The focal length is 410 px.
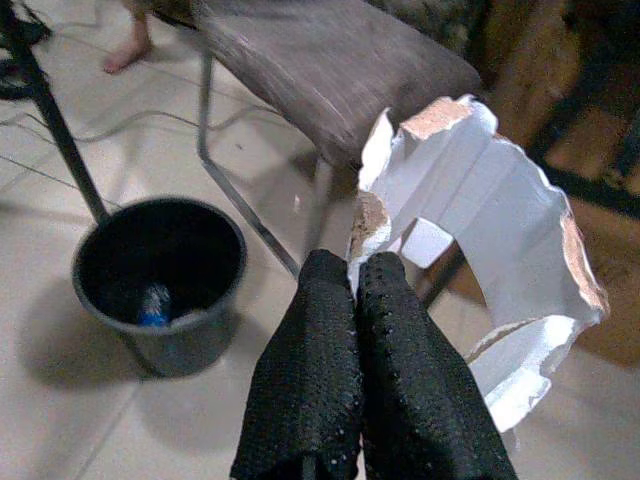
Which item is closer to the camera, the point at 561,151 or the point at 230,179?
the point at 561,151

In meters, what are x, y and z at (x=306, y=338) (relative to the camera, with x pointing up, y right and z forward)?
(-0.016, -0.002, 0.063)

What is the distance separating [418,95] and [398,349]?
2.172 ft

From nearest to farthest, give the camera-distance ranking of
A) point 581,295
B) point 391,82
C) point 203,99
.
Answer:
point 581,295 → point 391,82 → point 203,99

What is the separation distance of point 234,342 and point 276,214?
0.324 m

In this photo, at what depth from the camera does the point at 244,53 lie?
667 millimetres

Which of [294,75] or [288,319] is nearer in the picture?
[288,319]

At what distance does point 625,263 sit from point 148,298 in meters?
0.836

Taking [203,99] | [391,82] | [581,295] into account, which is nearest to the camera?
[581,295]

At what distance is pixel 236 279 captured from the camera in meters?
0.589

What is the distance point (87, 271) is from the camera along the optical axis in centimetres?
59.1

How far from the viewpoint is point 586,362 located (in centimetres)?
87.2

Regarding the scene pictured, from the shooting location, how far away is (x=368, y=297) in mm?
75

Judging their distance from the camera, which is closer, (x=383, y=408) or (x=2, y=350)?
(x=383, y=408)

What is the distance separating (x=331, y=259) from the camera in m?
0.087

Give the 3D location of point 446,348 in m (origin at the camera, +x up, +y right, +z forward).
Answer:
(-0.018, 0.020, 0.066)

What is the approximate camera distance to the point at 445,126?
0.424 feet

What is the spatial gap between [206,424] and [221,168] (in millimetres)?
602

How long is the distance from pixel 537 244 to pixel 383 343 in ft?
0.285

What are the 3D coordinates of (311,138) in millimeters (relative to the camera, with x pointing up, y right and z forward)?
(144, -15, 608)

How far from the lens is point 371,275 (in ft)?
0.261

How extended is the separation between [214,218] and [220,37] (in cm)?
31.7

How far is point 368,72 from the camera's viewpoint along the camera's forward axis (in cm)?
65.7
